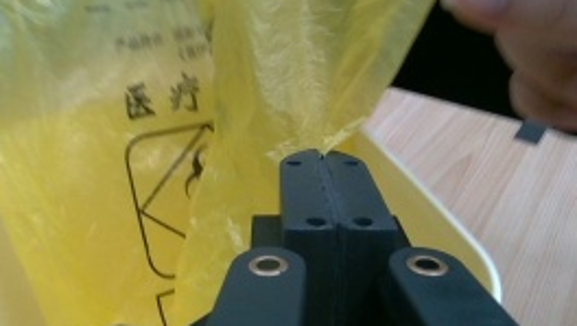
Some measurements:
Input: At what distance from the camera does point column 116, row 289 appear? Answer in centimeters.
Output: about 18.8 centimeters
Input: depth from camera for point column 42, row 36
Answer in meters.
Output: about 0.169 meters
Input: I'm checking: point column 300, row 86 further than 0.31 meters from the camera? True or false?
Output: false
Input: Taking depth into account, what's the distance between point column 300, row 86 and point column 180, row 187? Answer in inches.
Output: about 2.6 inches
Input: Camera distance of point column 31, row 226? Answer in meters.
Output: about 0.175 meters
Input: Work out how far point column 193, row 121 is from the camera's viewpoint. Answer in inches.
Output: about 7.3 inches
